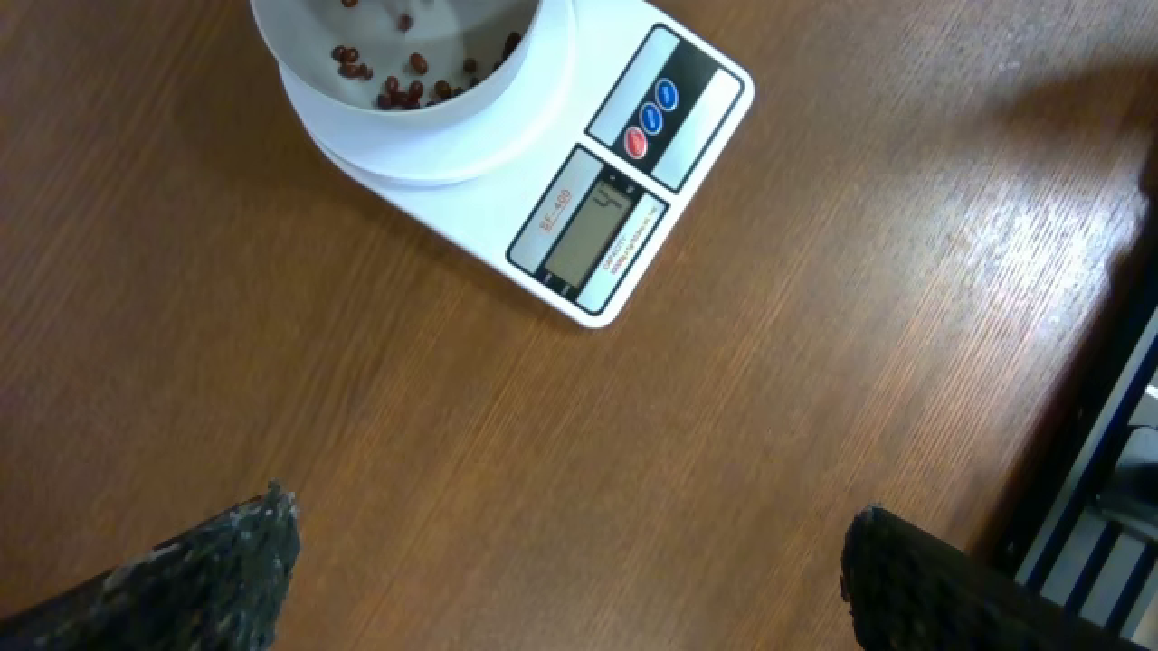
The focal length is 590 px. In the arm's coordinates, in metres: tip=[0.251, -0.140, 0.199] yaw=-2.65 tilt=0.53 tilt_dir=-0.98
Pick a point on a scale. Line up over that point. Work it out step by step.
Scale: at (552, 181)
Spot straight below the gripper: (599, 420)
Error right in the picture ≈ -0.024 m
Error up in the picture ≈ 0.119 m
Picture right, in the arm's axes = (cos(yaw), sin(yaw)) = (cos(-2.65), sin(-2.65)) = (-0.882, -0.472)
Picture up, in the arm's axes = (-sin(yaw), cos(yaw)) = (0.472, -0.882)
Move = error right · picture right + error up · picture up = -0.024 · (-0.882, -0.472) + 0.119 · (0.472, -0.882) = (0.077, -0.094) m
Goal = tip + move = (0.251, -0.140) + (0.077, -0.094) = (0.328, -0.234) m
Distance to move = √(0.077² + (-0.094)²) = 0.122 m
Lined up already (within 0.02 m)? 0.122 ≥ 0.02, so no
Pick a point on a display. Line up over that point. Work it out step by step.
Display: at (601, 216)
Spot straight below the gripper: (599, 420)
Error right in the picture ≈ 0.001 m
Error up in the picture ≈ 0.103 m
Picture right, in the arm's axes = (cos(yaw), sin(yaw)) = (cos(-2.65), sin(-2.65)) = (-0.882, -0.472)
Picture up, in the arm's axes = (-sin(yaw), cos(yaw)) = (0.472, -0.882)
Move = error right · picture right + error up · picture up = 0.001 · (-0.882, -0.472) + 0.103 · (0.472, -0.882) = (0.048, -0.091) m
Goal = tip + move = (0.251, -0.140) + (0.048, -0.091) = (0.299, -0.231) m
Distance to move = √(0.048² + (-0.091)²) = 0.103 m
Lined up already (within 0.02 m)? 0.103 ≥ 0.02, so no
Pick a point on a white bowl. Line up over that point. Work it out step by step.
White bowl: at (460, 29)
Spot straight below the gripper: (599, 420)
Error right in the picture ≈ -0.066 m
Error up in the picture ≈ 0.185 m
Picture right, in the arm's axes = (cos(yaw), sin(yaw)) = (cos(-2.65), sin(-2.65)) = (-0.882, -0.472)
Picture up, in the arm's axes = (-sin(yaw), cos(yaw)) = (0.472, -0.882)
Move = error right · picture right + error up · picture up = -0.066 · (-0.882, -0.472) + 0.185 · (0.472, -0.882) = (0.146, -0.132) m
Goal = tip + move = (0.251, -0.140) + (0.146, -0.132) = (0.397, -0.272) m
Distance to move = √(0.146² + (-0.132)²) = 0.197 m
Lined up already (within 0.02 m)? 0.197 ≥ 0.02, so no
